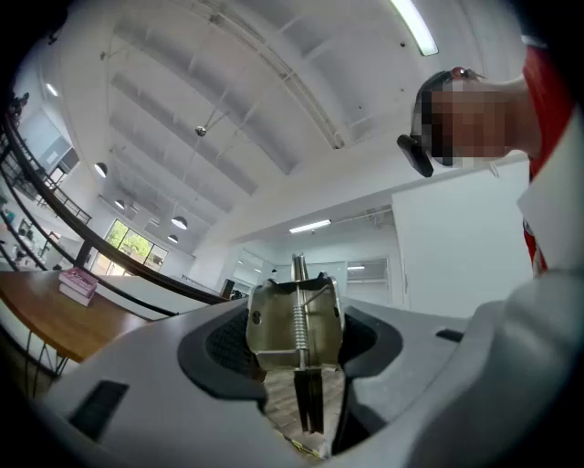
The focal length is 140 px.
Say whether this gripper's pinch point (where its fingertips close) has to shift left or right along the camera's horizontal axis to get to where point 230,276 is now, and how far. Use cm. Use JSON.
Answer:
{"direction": "left", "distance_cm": 171.3}

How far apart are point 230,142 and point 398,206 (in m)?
3.324

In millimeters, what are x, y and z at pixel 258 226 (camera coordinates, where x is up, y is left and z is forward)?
(115, 621, 2547)

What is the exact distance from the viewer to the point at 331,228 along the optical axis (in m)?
4.053

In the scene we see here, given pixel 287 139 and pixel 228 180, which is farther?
pixel 228 180

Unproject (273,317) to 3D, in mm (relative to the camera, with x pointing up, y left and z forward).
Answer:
(-67, 14, 98)

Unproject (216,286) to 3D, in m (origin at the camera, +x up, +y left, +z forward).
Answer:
(-1.407, 1.940, 3.174)

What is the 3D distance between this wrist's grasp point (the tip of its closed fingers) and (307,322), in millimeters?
22

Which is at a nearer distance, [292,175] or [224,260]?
[292,175]

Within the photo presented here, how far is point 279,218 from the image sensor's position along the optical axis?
7.146 feet

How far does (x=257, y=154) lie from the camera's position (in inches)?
109.83

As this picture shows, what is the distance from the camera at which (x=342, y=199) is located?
1.484 metres

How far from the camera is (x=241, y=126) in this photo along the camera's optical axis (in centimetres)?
209.5

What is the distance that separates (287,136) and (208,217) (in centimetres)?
455.4

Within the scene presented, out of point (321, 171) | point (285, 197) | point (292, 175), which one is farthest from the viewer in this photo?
point (292, 175)

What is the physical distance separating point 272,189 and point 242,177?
3.746 ft

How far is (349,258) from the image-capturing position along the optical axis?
3.253 metres

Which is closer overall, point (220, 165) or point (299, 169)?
point (299, 169)

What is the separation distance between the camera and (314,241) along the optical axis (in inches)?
165.98

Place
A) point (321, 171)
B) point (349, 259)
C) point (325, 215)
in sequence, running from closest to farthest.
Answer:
point (325, 215) → point (321, 171) → point (349, 259)

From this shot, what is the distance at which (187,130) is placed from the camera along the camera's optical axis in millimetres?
2326

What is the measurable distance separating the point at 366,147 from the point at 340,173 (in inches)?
23.39

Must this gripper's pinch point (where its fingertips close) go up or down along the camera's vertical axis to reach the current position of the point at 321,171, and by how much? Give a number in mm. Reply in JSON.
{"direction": "up", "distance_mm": 1046}

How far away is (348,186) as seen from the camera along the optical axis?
1.530 meters

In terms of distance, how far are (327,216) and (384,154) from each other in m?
1.085

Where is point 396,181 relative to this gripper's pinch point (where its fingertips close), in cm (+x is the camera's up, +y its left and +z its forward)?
(55.5, -102.6, 100.9)

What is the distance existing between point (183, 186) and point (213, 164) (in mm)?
1843
